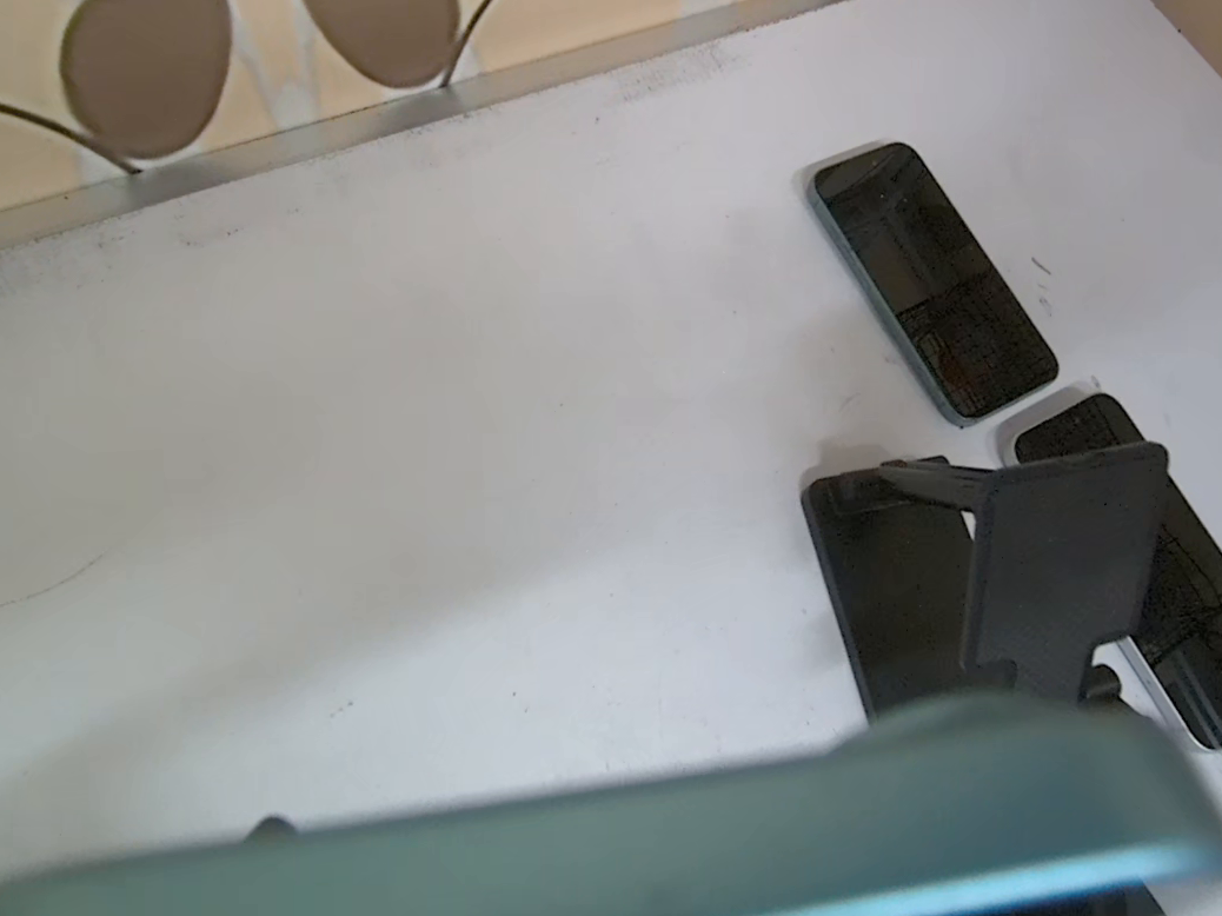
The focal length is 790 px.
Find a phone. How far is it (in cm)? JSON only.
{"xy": [949, 309], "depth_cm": 39.5}
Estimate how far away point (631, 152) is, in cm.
41.4
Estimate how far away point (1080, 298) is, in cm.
42.3
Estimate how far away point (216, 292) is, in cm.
34.6
